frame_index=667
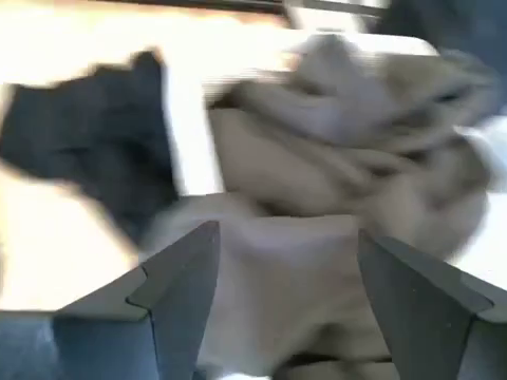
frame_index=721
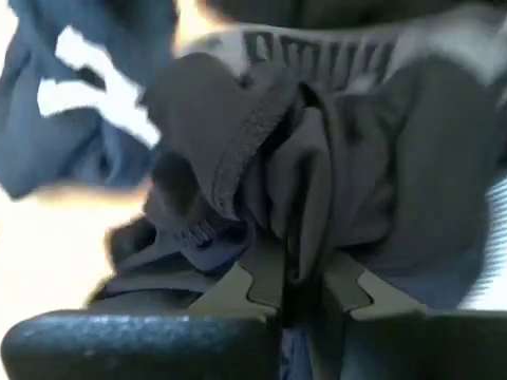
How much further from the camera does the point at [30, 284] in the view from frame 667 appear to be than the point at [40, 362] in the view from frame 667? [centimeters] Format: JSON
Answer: {"result_cm": 33.8}
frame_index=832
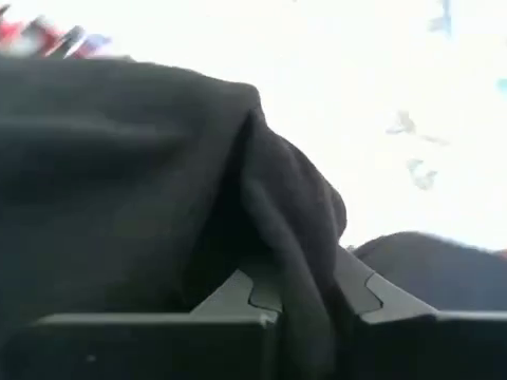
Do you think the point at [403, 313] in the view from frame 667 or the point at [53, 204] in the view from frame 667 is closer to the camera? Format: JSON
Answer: {"result": "point at [403, 313] in the view from frame 667"}
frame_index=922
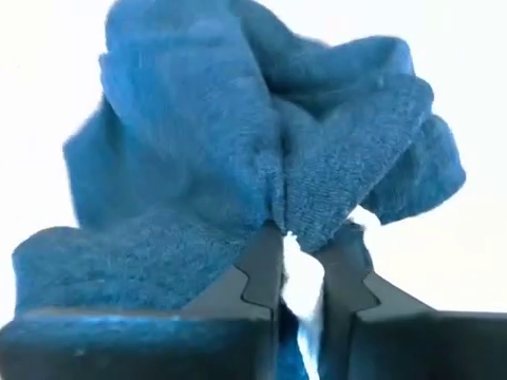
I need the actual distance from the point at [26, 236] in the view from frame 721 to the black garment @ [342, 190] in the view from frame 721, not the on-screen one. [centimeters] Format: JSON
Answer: {"result_cm": 24.0}
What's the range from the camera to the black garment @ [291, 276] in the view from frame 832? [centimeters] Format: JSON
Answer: {"result_cm": 6.7}
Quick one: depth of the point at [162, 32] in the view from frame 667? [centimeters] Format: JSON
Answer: {"result_cm": 55.4}
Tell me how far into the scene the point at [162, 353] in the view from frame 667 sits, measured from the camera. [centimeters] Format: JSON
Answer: {"result_cm": 6.3}
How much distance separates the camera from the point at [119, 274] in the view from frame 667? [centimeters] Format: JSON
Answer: {"result_cm": 40.2}
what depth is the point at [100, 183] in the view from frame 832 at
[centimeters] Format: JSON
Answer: {"result_cm": 9.3}
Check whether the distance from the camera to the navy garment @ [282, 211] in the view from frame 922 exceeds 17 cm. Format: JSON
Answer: {"result": false}
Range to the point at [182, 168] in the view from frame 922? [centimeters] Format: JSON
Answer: {"result_cm": 13.6}
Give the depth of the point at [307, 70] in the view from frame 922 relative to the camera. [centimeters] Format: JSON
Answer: {"result_cm": 14.9}
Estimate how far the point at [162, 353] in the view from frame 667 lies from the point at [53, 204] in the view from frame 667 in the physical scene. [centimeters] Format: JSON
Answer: {"result_cm": 41.7}
